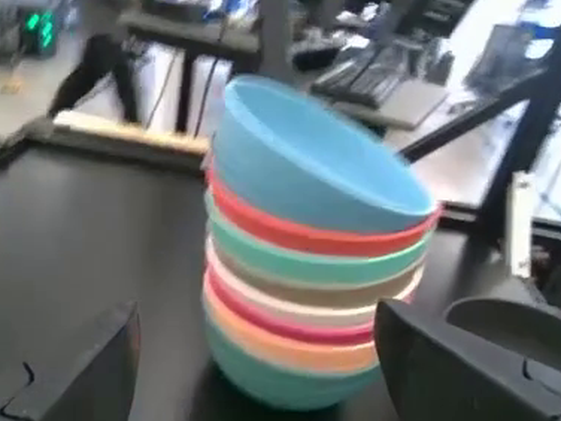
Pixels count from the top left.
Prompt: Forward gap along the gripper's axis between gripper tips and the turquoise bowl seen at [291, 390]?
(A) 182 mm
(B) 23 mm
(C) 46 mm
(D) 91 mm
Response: A

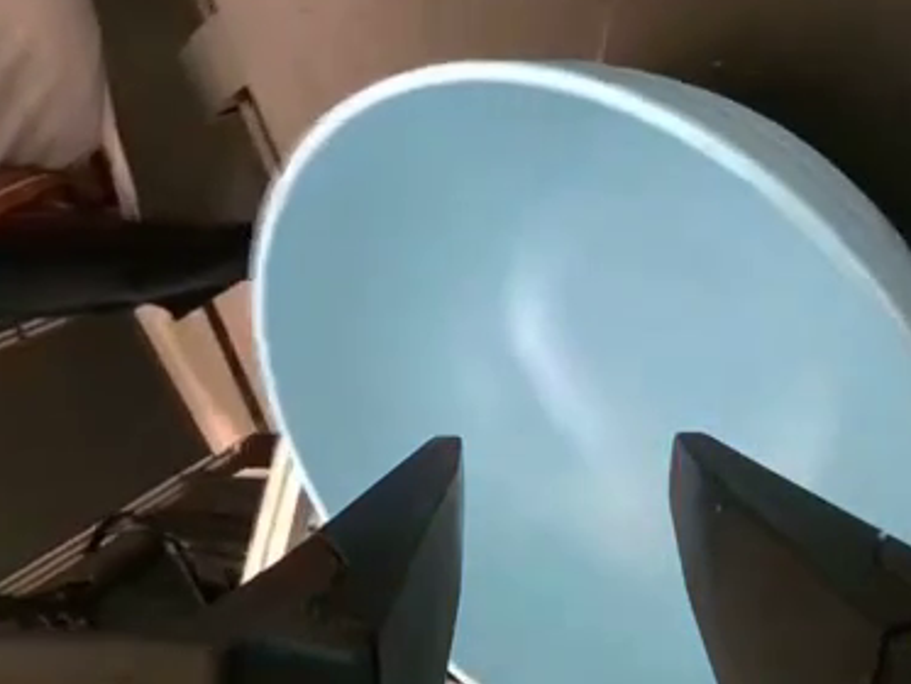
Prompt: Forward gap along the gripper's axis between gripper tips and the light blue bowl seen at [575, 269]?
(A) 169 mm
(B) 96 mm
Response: B

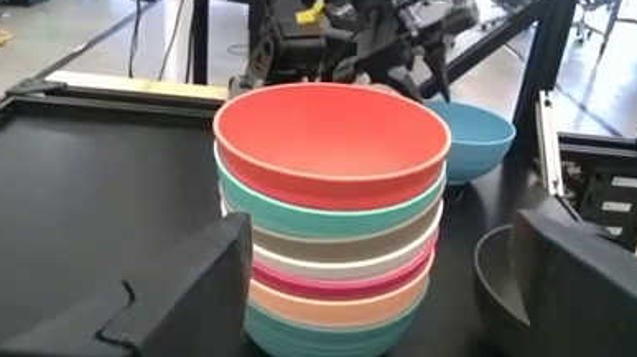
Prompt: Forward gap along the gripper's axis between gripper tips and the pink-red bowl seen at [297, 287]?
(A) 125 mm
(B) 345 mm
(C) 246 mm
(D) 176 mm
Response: D

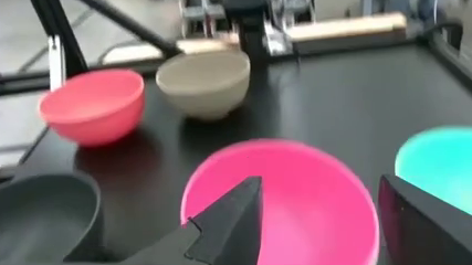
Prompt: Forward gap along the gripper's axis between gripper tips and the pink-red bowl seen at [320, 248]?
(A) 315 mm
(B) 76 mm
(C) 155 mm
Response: C

